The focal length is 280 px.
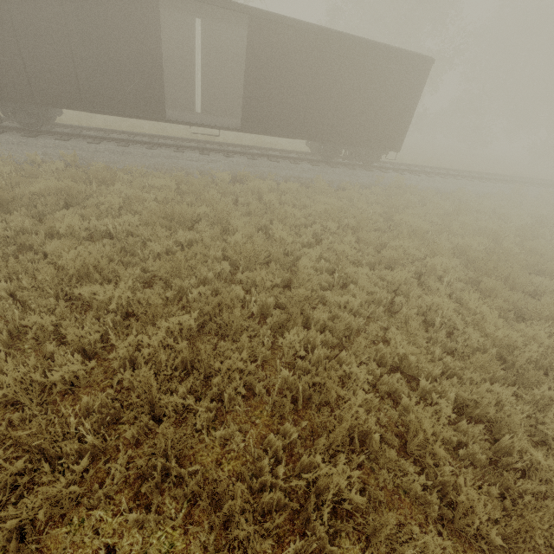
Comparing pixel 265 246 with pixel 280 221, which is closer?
pixel 265 246

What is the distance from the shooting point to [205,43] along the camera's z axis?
11820mm

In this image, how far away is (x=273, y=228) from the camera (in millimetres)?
7625

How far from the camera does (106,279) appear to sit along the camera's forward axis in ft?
16.8

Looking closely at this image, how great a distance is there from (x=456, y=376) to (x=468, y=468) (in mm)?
1466

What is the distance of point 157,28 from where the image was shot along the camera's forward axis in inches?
344

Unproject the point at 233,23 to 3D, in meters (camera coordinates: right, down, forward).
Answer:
(-1.82, -10.55, 11.55)

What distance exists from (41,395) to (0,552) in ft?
4.94

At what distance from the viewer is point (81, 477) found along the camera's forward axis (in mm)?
2820

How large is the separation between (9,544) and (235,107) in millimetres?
15312

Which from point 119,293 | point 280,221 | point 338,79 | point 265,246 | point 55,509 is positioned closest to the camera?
point 55,509

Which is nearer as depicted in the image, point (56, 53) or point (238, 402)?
point (238, 402)

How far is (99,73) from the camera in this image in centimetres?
895

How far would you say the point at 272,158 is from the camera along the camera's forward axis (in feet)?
42.3

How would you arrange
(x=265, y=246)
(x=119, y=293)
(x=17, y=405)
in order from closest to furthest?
(x=17, y=405), (x=119, y=293), (x=265, y=246)

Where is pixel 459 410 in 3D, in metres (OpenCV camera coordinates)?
(2.74, 2.01, 4.17)

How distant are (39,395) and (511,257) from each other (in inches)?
422

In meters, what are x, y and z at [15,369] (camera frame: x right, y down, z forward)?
(-2.96, 1.04, 3.13)

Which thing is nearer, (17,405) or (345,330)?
(17,405)

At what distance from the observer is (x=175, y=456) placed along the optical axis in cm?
310

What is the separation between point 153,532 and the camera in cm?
257

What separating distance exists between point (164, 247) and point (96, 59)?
7.54 m
